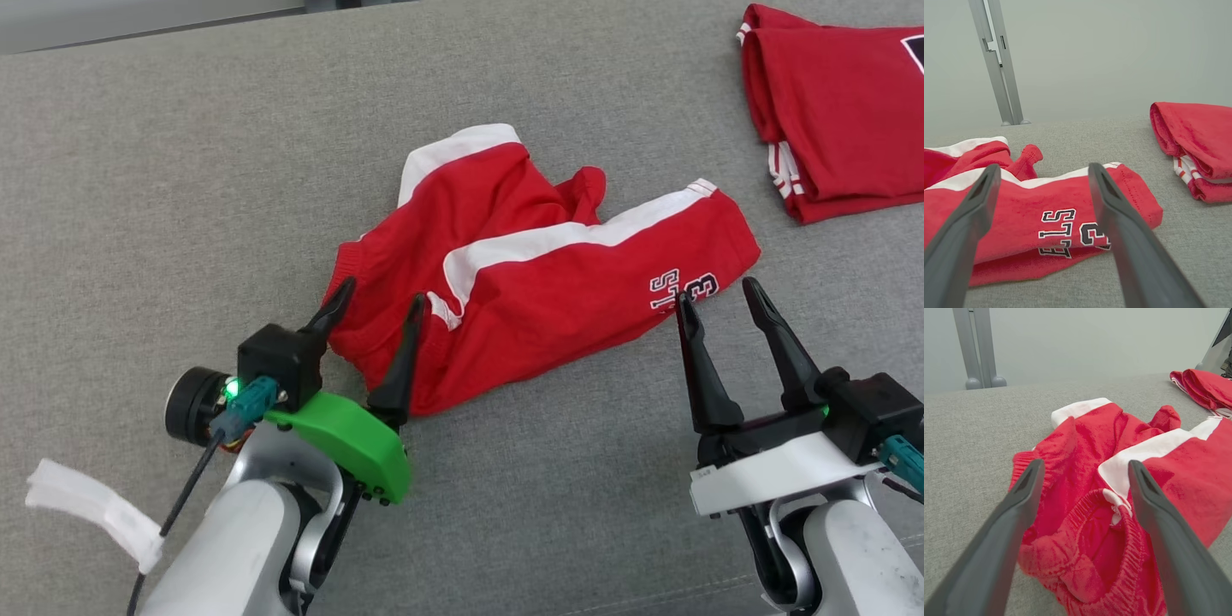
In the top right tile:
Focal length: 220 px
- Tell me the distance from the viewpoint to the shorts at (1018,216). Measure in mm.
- Looks like 163 millimetres.
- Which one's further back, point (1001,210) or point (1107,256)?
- Point (1107,256) is the farther one.
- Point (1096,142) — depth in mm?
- Looks like 336 millimetres.
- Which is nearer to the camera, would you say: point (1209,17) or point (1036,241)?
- Point (1036,241) is closest.
